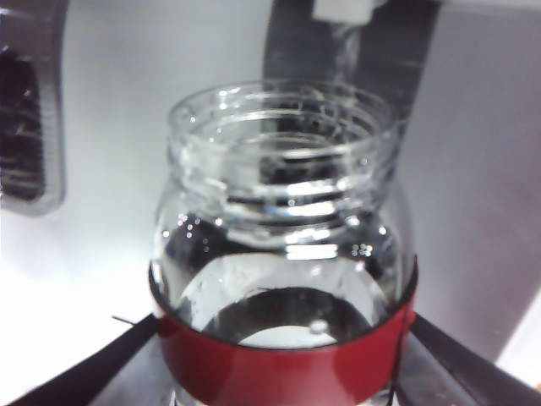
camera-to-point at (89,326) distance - 225 millimetres
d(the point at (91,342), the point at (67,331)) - 18 millimetres
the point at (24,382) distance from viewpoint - 200 millimetres
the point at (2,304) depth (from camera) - 205 millimetres
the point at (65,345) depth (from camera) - 222 millimetres
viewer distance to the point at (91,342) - 226 millimetres
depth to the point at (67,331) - 229 millimetres
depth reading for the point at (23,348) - 217 millimetres
